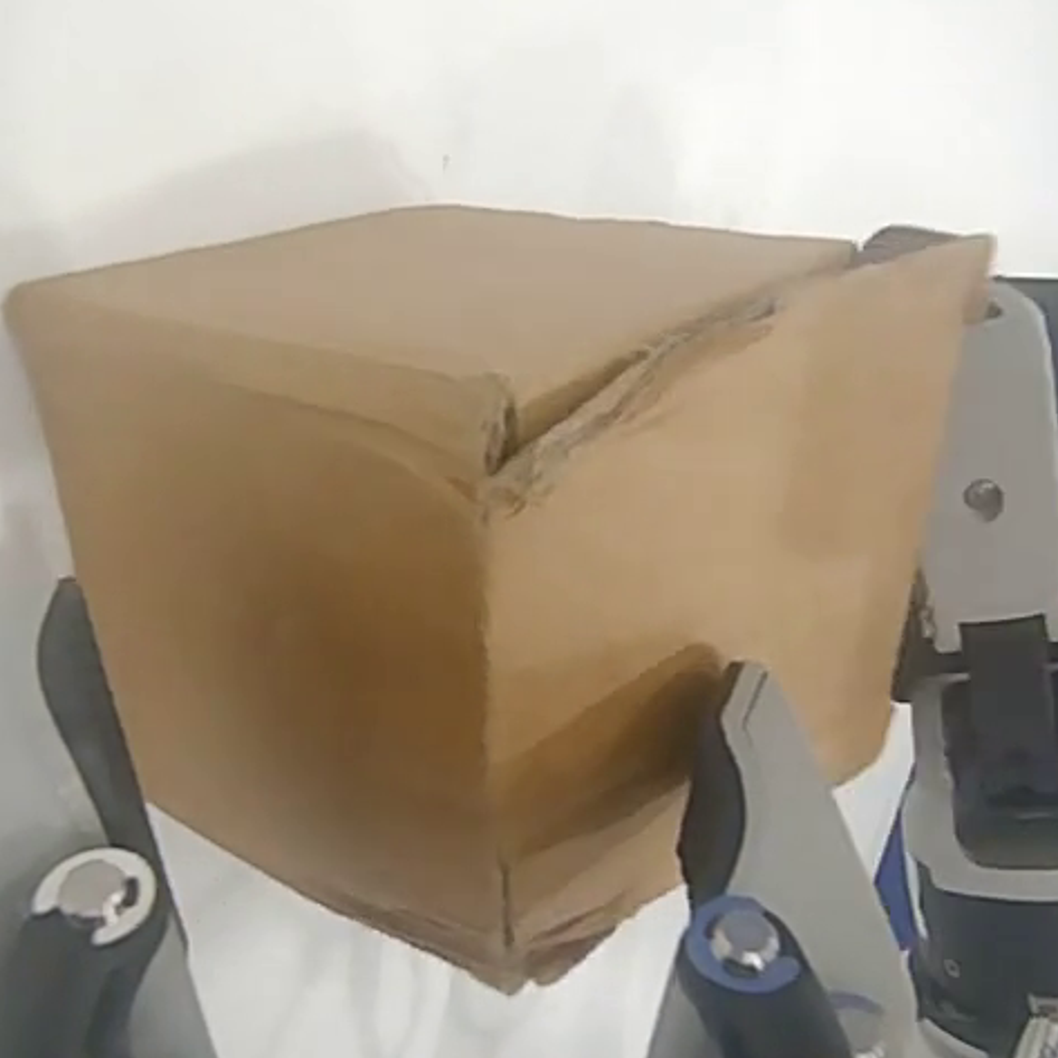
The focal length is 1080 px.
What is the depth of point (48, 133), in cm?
13.4
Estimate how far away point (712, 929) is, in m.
0.092
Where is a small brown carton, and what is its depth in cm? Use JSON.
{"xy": [314, 473], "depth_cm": 10.7}
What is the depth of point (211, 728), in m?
0.138
